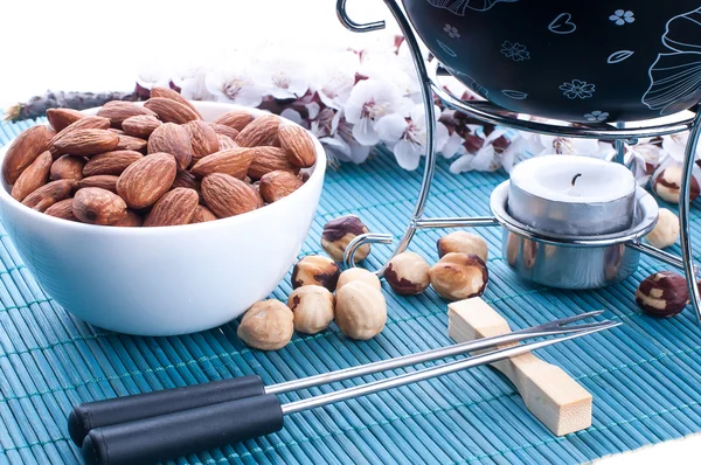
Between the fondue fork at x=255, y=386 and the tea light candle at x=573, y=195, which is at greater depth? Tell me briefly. Farther: the tea light candle
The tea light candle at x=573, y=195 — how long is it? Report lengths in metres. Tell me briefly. About 0.038 m.
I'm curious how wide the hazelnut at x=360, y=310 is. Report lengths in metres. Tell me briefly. I'd say 0.015 m.
